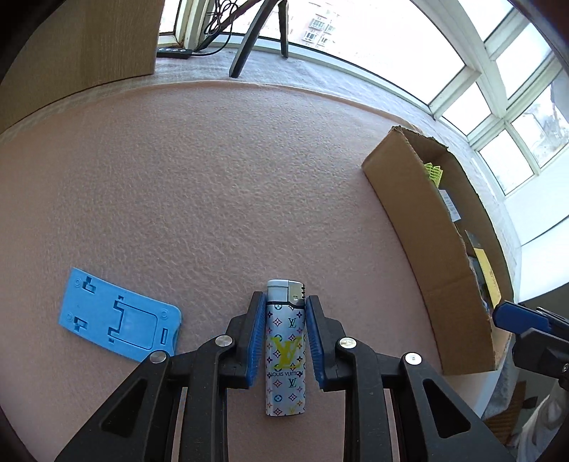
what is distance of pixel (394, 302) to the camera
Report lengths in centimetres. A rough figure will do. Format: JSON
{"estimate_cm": 16}
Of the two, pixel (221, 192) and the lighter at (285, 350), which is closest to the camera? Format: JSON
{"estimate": "lighter at (285, 350)"}
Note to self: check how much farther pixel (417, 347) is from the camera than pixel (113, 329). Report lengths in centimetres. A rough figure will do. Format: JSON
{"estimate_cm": 7}
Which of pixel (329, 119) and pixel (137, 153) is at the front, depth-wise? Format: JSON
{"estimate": "pixel (137, 153)"}
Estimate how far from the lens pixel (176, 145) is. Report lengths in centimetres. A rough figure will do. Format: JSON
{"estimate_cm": 15}
